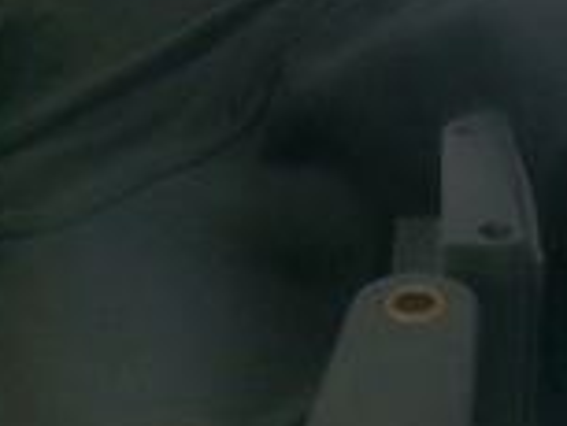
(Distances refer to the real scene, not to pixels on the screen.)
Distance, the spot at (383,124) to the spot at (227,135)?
About 5.0 centimeters

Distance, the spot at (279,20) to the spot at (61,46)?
About 7.1 centimeters

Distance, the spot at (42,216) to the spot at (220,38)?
About 6.5 centimeters

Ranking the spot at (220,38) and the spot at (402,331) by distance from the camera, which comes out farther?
The spot at (220,38)

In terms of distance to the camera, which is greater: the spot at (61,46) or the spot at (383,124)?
The spot at (61,46)

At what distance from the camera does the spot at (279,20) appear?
About 22.3 centimeters

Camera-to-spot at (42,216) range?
About 22.1 centimeters

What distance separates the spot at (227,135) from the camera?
About 21.1 centimeters

